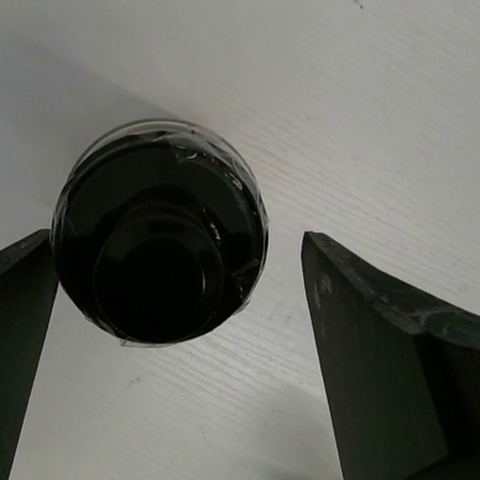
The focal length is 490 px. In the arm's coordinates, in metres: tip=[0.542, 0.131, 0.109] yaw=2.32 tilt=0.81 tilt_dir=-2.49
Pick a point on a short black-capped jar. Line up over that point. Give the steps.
Short black-capped jar: pixel (161, 219)
Going straight down, the gripper lands at: (179, 242)
Error right in the picture ≈ -0.006 m
Error up in the picture ≈ 0.014 m
Picture right, in the arm's axes = (cos(yaw), sin(yaw)) = (cos(2.32), sin(2.32)) = (-0.681, 0.732)
Picture up, in the arm's axes = (-sin(yaw), cos(yaw)) = (-0.732, -0.681)
Move = error right × picture right + error up × picture up = -0.006 × (-0.681, 0.732) + 0.014 × (-0.732, -0.681) = (-0.006, -0.014) m
Target = tip + move = (0.542, 0.131) + (-0.006, -0.014) = (0.536, 0.117) m
Distance to move = √((-0.006)² + (-0.014)²) = 0.015 m
Lined up already (within 0.02 m)? 0.015 < 0.02, so yes
